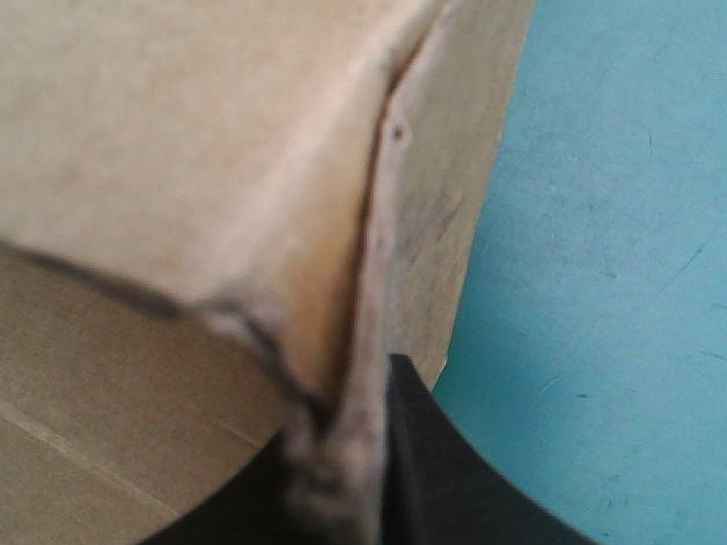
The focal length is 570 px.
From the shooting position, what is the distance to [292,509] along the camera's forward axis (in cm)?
6.8

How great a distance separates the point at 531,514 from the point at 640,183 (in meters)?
0.231

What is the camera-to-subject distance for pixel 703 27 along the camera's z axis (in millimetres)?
262

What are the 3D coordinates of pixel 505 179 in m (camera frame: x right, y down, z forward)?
(0.069, -0.045, 0.275)

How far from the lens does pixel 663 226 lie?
25.8cm

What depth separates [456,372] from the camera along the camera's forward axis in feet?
0.893

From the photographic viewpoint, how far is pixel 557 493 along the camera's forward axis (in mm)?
259

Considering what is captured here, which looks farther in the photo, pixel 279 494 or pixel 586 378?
pixel 586 378

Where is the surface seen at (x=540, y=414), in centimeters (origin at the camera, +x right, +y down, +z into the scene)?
(8.0, 6.4, 26.3)

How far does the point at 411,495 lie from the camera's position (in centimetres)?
7.2

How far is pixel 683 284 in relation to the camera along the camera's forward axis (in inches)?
10.03

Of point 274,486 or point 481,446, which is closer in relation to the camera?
point 274,486

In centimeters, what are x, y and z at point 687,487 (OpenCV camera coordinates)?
(13.6, 9.1, 24.9)

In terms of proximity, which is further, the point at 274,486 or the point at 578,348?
the point at 578,348

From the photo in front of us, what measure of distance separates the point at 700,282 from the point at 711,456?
2.88 inches

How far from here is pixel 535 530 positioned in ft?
0.212

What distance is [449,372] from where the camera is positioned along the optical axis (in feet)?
0.896

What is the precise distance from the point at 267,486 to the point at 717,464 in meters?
0.242

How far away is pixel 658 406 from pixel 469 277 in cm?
9.7

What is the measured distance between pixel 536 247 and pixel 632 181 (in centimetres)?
5.2

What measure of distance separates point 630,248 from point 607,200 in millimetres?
24
